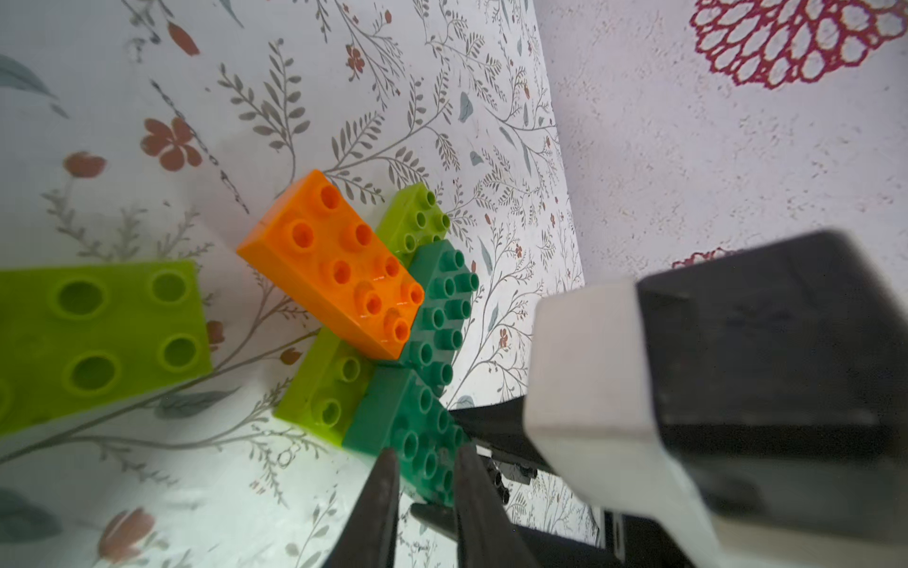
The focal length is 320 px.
side shift to align with the lime green lego brick at pixel (102, 330) (mm; positive means right): -78
the orange brick at pixel (310, 245) distance (gripper tips) (mm): 71
EE-frame vertical error the lime green lego brick at pixel (102, 330) (mm; count up as positive): 45
